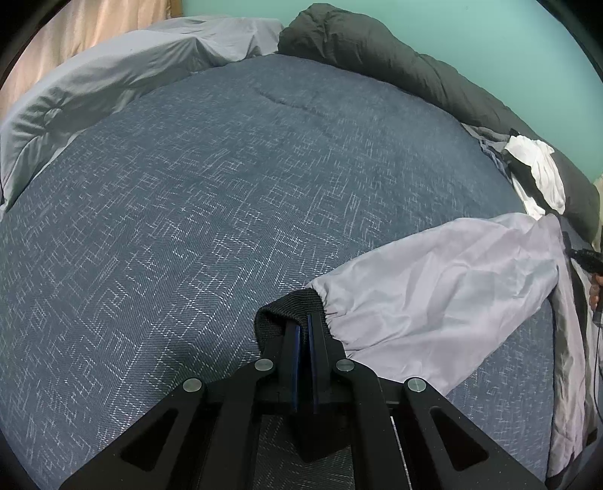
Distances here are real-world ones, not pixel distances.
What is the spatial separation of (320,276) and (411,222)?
0.401ft

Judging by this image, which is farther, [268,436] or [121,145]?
[121,145]

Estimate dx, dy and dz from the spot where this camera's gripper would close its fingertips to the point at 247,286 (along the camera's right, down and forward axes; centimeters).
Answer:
(-3.3, -1.6, 1.1)

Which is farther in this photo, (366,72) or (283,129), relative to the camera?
(366,72)

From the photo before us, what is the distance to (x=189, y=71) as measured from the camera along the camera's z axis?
1.139 ft

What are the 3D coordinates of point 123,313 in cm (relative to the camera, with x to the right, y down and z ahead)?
(-10.9, 3.4, 10.7)

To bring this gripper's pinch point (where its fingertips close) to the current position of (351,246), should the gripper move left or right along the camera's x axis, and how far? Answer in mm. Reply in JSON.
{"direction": "right", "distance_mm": 39}

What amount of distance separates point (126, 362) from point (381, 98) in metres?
0.658

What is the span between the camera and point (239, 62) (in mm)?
449

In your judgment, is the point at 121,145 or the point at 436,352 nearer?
the point at 436,352

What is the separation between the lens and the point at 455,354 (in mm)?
141

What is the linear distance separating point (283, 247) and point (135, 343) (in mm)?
118

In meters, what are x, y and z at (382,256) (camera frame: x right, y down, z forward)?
(0.063, 0.000, 0.174)

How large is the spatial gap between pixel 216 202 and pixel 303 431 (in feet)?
0.556

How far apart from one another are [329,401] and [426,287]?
0.153 meters

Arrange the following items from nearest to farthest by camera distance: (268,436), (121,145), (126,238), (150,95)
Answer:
1. (268,436)
2. (126,238)
3. (121,145)
4. (150,95)

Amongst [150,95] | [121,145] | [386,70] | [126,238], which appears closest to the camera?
[126,238]

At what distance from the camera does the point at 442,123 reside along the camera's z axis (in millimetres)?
495

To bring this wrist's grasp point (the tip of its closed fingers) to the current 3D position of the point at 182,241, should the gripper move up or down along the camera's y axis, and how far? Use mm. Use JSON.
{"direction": "up", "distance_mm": 45}

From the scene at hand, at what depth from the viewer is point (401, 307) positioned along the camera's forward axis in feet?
0.537

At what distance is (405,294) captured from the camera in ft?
0.559

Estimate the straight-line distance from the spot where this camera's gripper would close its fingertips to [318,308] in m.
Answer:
0.011

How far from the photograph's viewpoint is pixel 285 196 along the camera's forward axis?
192mm

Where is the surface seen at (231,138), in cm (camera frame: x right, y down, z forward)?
(-7.9, -13.3, 22.9)

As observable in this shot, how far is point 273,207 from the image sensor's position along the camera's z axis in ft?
0.597

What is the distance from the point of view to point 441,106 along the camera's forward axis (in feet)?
1.822

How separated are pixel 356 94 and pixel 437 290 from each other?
48.3 cm
